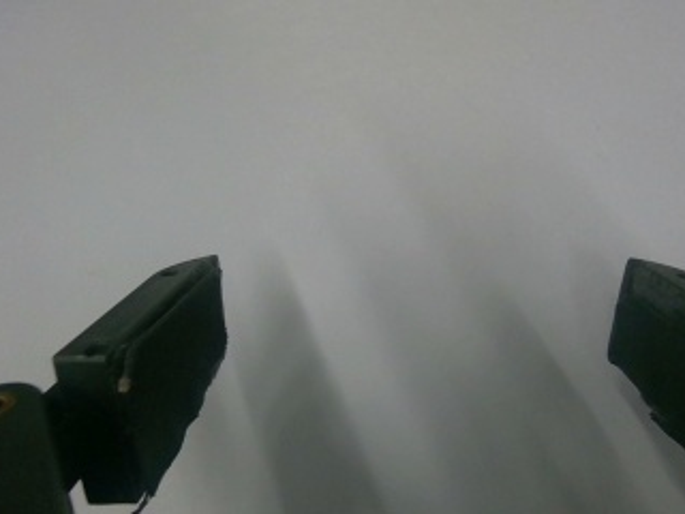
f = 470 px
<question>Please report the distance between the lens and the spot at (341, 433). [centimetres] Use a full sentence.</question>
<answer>The distance from the camera to the spot at (341, 433) is 10.9 centimeters.</answer>
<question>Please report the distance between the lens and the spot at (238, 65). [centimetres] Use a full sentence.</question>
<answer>The distance from the camera to the spot at (238, 65) is 17.3 centimeters.</answer>
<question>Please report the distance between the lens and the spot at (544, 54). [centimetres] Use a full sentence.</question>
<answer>The distance from the camera to the spot at (544, 54) is 15.8 centimeters.</answer>
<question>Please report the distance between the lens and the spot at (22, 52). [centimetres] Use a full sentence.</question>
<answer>The distance from the camera to the spot at (22, 52) is 19.1 centimeters.</answer>
